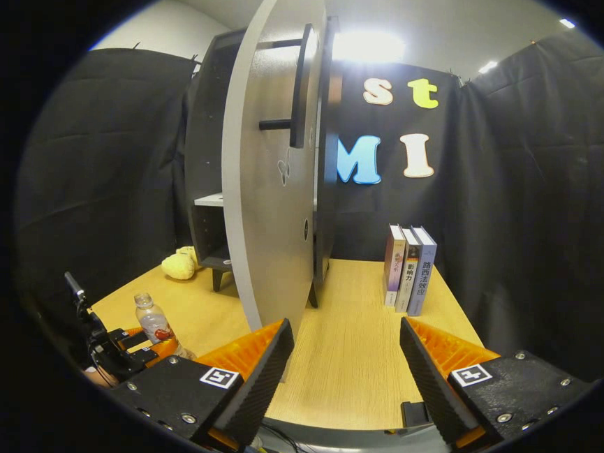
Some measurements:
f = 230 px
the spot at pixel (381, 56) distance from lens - 89 cm
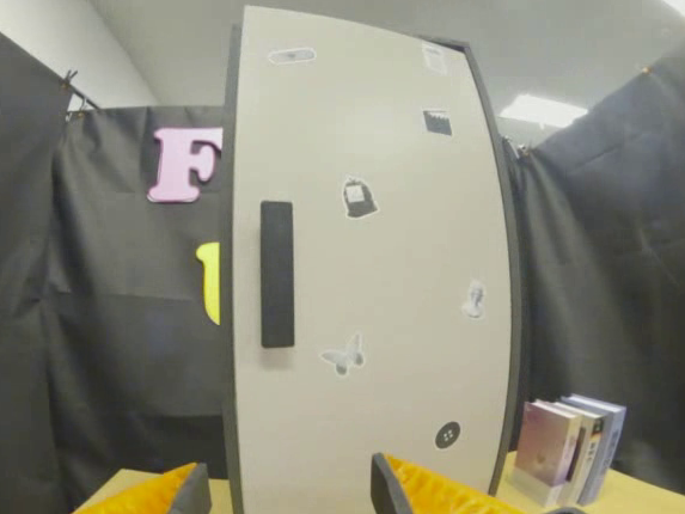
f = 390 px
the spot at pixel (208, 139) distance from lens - 132 cm
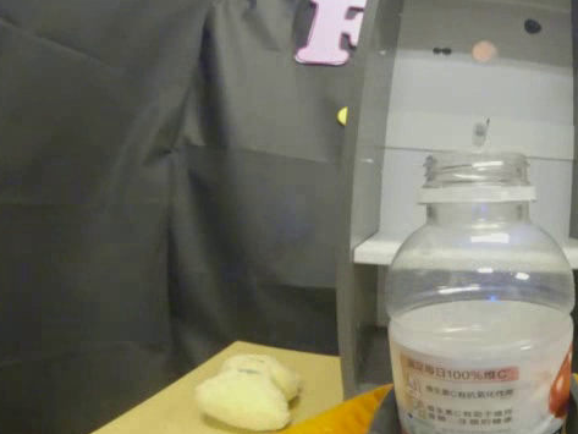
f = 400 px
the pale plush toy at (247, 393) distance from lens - 54 cm
